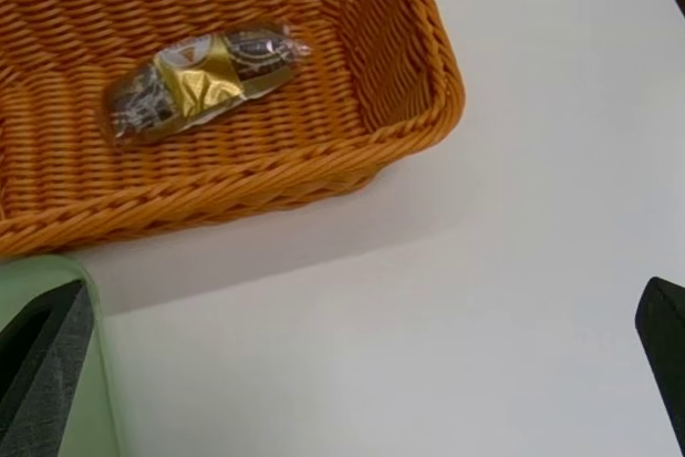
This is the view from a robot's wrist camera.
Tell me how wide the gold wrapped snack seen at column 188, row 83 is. ~0.05 meters.
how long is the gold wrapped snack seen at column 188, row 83 ~0.12 meters.
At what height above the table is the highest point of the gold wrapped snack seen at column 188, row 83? ~0.05 meters.
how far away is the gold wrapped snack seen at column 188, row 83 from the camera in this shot ~0.43 meters.
